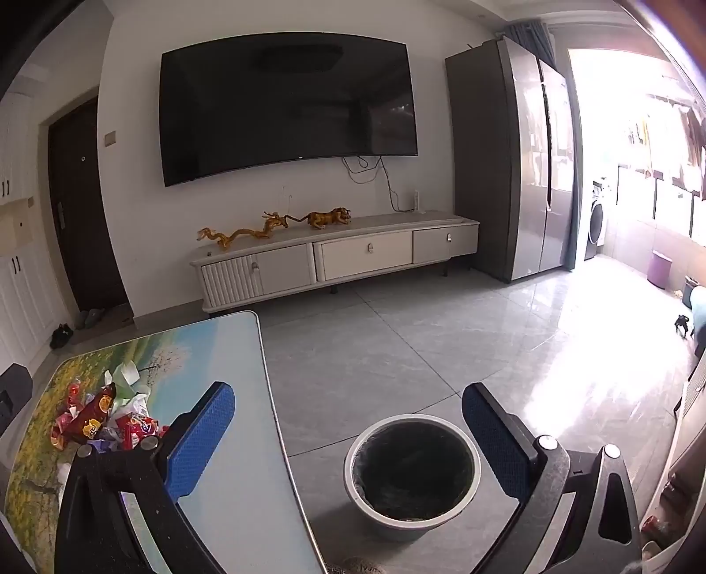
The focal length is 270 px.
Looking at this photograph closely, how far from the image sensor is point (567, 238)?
5.704 feet

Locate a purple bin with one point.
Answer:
(660, 268)

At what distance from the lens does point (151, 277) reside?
1353mm

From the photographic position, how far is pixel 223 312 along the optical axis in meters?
1.387

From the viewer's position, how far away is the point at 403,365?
1057 millimetres

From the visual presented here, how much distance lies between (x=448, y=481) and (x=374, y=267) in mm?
1255

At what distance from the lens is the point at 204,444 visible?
0.079 metres

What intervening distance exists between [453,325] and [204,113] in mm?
1735

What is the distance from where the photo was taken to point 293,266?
4.527ft

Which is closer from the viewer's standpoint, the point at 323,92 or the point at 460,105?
the point at 323,92

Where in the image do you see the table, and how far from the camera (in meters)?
[234, 362], 0.398 meters

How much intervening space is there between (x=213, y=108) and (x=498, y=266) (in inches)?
80.43

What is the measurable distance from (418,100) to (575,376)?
1.938 meters

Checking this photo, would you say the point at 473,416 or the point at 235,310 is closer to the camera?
the point at 473,416

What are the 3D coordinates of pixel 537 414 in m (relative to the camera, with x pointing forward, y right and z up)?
(0.732, 0.666, -0.376)

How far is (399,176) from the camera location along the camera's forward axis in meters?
1.681

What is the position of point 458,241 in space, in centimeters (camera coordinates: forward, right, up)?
(170.4, 74.4, 45.0)

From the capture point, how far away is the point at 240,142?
1188 mm

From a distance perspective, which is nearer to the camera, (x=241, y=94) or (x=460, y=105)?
(x=241, y=94)

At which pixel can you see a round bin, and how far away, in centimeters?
[413, 473], 54.7 centimeters
